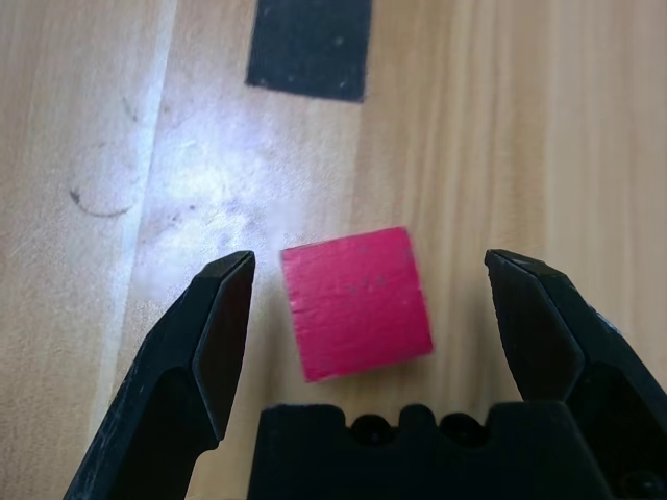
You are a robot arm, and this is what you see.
The real-world width of the red block is close to 1.5 inches.
The red block appears at a camera distance of 4.6 inches.
